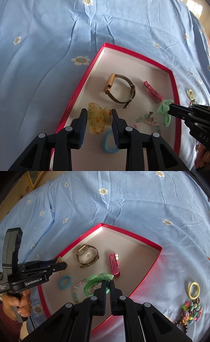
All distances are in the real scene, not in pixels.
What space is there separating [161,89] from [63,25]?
1.228ft

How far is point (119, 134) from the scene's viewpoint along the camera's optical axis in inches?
2.87

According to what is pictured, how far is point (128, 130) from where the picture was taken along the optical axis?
7.5 centimetres

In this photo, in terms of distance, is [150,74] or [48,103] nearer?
[48,103]

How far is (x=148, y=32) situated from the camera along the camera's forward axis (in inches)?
12.96

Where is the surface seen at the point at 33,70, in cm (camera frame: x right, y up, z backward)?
(-17.1, 3.7, -17.1)

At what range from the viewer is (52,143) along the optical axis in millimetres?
58

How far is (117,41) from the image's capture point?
0.255 metres

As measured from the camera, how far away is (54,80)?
150 mm

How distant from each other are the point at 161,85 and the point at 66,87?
0.715 feet

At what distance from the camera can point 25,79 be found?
15.4 cm

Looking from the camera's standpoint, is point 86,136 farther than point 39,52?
No

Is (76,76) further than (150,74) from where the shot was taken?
No

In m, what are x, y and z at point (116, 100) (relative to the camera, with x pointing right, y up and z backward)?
(0.020, -0.025, -0.154)

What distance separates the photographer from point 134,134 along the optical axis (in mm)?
69

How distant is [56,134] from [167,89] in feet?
0.834

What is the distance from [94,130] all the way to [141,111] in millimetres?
97

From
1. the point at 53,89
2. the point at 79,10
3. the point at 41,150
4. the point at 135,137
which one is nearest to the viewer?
the point at 41,150

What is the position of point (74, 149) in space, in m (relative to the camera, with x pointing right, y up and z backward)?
(-0.042, -0.092, -0.103)

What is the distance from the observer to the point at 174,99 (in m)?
0.175

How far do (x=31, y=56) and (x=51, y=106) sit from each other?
19.2 centimetres

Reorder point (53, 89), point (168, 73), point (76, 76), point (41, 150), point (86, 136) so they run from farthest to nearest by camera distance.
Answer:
point (168, 73)
point (76, 76)
point (53, 89)
point (86, 136)
point (41, 150)

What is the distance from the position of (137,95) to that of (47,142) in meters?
0.170
